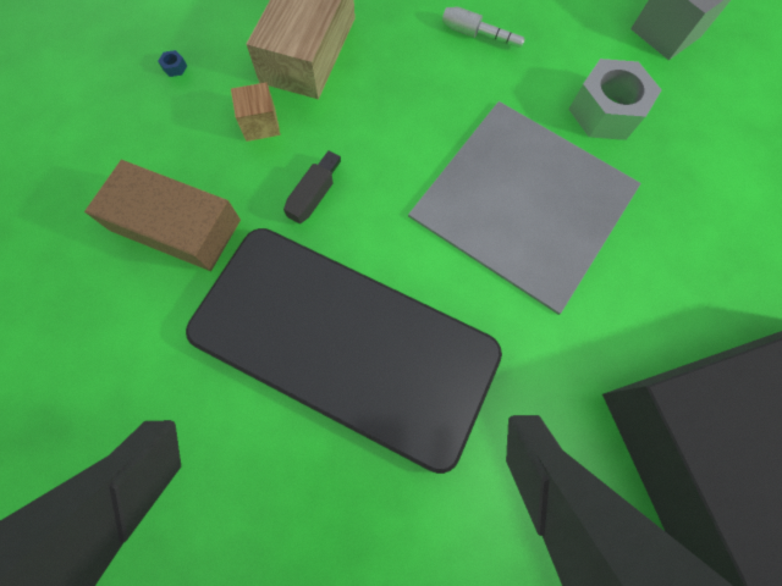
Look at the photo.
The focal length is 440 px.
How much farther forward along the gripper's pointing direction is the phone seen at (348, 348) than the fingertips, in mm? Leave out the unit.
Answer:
85
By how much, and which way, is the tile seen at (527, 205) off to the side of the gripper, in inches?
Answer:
right 3.5
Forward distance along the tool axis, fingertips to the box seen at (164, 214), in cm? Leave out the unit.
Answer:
10.4
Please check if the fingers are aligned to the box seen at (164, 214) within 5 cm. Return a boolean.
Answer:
false
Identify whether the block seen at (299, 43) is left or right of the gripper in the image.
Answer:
left
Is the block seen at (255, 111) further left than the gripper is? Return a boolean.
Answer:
true
